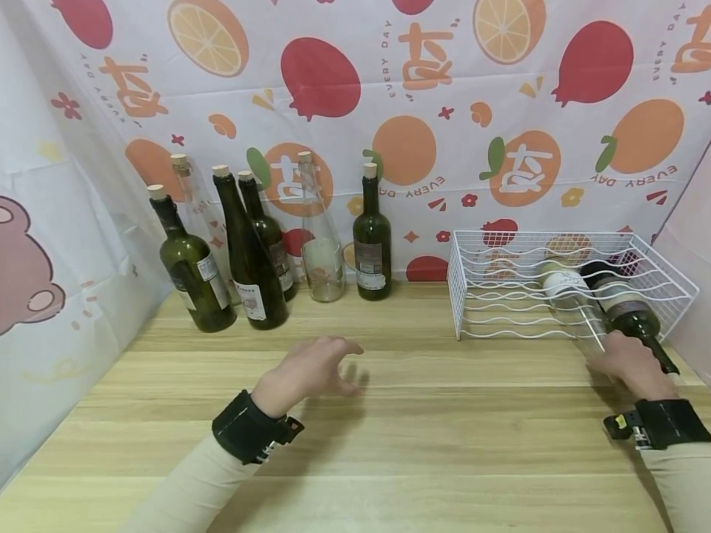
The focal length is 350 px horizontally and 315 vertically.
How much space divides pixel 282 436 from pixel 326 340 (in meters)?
0.131

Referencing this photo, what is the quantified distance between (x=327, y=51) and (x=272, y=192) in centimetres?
26.4

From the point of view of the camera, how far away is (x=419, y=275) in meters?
0.790

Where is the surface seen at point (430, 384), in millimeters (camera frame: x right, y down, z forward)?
(124, 217, 570)

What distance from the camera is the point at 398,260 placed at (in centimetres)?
76.6

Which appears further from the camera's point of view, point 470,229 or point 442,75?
point 470,229

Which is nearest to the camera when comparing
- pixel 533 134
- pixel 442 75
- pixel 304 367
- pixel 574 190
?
pixel 304 367

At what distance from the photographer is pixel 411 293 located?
76.3 cm

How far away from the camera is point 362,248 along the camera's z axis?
66.6 centimetres

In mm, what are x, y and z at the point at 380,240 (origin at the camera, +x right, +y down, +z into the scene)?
(47, -54, 655)

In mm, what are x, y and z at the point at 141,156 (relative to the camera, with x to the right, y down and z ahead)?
(-353, -203, 615)

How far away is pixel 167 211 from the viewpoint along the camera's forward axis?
1.811 feet

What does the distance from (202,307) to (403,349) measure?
38.0cm

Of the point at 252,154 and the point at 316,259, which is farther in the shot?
the point at 316,259

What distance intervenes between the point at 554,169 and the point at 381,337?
1.536 ft

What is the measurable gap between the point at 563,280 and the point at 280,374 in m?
0.557

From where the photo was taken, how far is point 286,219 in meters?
0.678

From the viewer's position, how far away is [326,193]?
25.55 inches

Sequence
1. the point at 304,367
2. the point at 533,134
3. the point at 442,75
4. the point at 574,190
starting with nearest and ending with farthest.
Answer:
1. the point at 304,367
2. the point at 442,75
3. the point at 533,134
4. the point at 574,190

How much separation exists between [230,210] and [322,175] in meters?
0.172

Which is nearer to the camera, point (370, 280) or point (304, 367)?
point (304, 367)

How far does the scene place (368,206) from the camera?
63.2 cm

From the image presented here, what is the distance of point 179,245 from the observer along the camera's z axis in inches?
23.08
